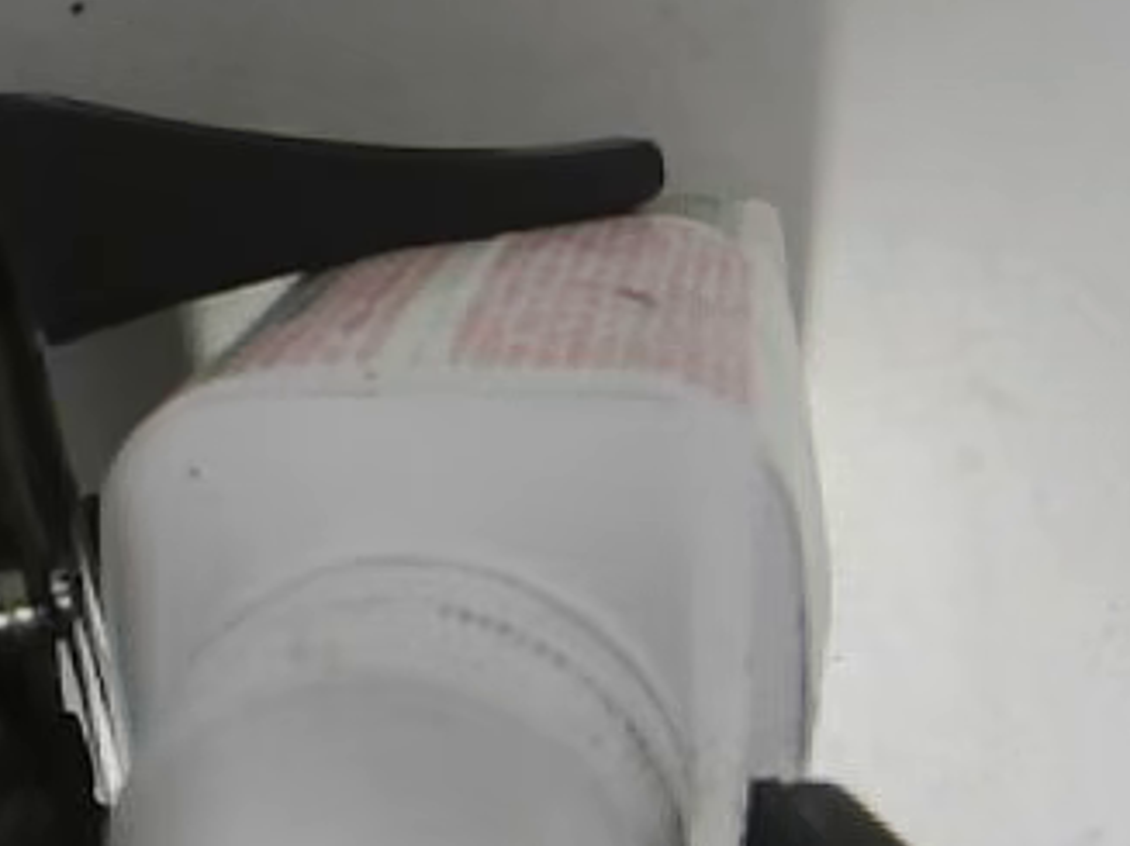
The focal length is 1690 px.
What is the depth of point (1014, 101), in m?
0.197
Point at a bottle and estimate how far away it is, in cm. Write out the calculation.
Pixel: (468, 550)
Edge pixels: (126, 682), (818, 675)
Apparent size = √((818 − 126)² + (682 − 675)²) = 692 px
Physical size ≈ 5.3 cm
Distance from the camera = focal length × physical size / apparent size = 1690 × 5.3 / 692 = 12.9 cm
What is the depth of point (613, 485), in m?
0.122
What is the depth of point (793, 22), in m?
0.199
